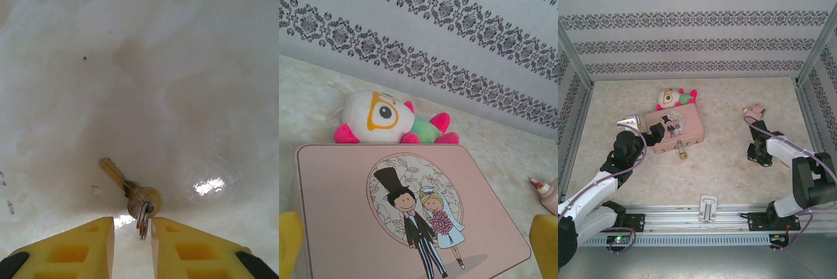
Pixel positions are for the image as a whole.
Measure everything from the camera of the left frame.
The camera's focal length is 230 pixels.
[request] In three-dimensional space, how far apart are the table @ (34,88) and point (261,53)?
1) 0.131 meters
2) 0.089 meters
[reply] 2)
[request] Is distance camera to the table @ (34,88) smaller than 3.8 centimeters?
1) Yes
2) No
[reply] 2)
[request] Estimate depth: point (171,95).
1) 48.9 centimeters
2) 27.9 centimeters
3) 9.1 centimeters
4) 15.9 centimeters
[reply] 3)
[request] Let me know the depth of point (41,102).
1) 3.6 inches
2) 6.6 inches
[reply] 1)
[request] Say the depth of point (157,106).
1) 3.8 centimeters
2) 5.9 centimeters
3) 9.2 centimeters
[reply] 3)
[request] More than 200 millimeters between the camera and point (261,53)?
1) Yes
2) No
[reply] 2)
